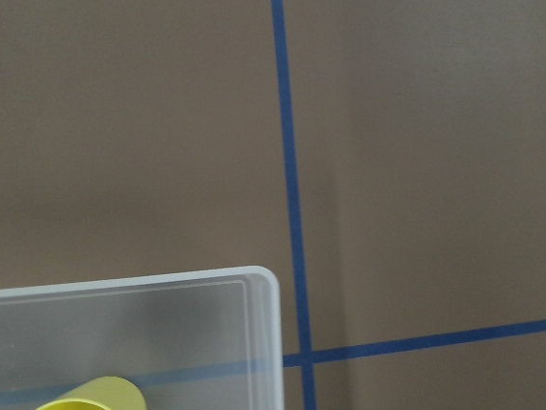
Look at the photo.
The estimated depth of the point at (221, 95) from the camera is 15 inches.
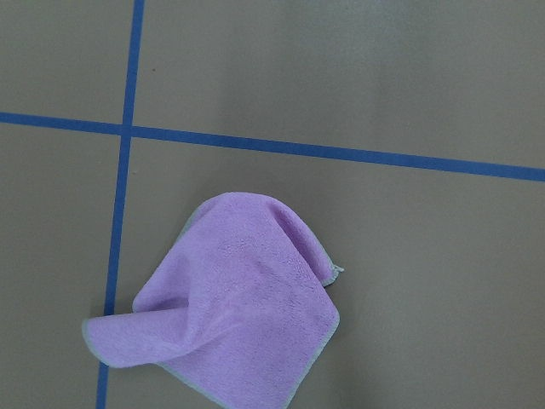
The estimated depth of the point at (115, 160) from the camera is 14 inches.
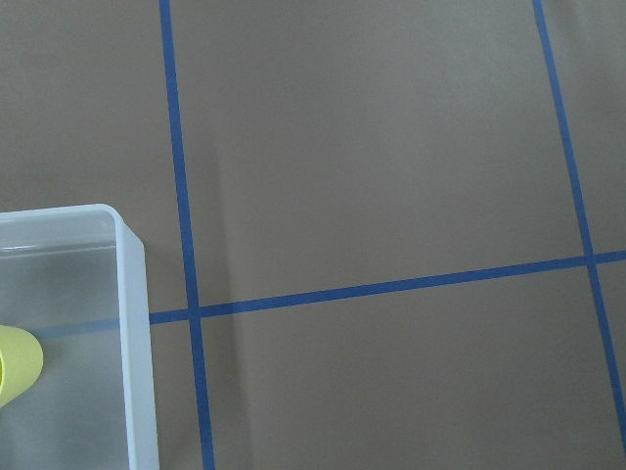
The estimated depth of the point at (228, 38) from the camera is 18 inches.
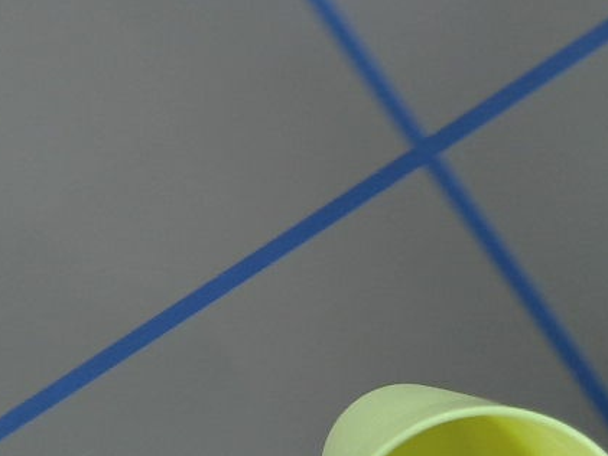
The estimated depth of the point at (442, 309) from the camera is 14 inches.
